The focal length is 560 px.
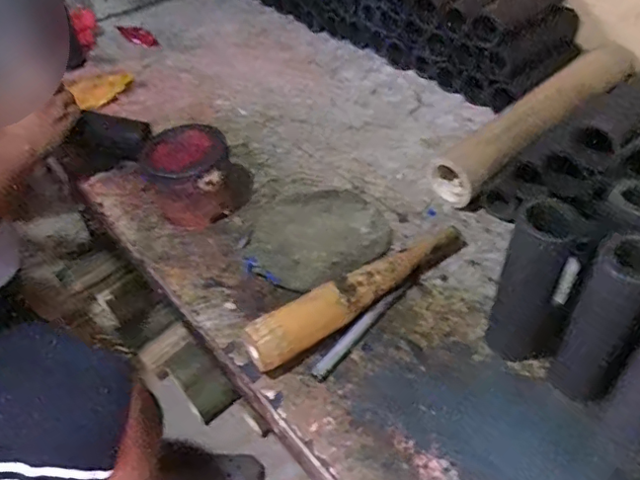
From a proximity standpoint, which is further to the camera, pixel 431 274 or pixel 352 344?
pixel 431 274

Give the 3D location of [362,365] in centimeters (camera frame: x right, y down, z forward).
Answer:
(4.4, 13.0, 57.3)

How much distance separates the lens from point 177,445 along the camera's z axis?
3.302 ft

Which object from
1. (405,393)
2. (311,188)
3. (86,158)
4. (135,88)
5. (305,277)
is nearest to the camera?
(405,393)

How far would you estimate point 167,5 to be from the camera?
3.503 feet

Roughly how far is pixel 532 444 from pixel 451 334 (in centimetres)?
13.5

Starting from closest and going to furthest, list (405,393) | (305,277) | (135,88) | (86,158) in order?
(405,393) → (305,277) → (86,158) → (135,88)

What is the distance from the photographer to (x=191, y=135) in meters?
0.752

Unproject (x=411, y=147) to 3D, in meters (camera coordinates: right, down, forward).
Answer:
(0.140, -0.141, 0.851)

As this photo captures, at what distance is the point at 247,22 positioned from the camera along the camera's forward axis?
117.9 cm

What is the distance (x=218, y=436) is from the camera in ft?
3.592

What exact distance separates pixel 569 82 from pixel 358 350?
482mm

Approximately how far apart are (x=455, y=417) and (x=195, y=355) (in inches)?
29.41

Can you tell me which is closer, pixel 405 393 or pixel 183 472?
pixel 405 393

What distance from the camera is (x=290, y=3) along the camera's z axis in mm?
1167

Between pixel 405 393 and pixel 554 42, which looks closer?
pixel 405 393

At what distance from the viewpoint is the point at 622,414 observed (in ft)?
1.643

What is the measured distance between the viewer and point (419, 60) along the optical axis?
0.960 m

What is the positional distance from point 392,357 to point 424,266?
0.122 m

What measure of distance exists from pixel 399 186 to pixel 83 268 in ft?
2.670

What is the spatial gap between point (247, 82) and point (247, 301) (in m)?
0.499

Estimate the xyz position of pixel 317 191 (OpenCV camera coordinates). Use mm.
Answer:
(-3, -66, 751)

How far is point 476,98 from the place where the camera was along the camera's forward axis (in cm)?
89.2
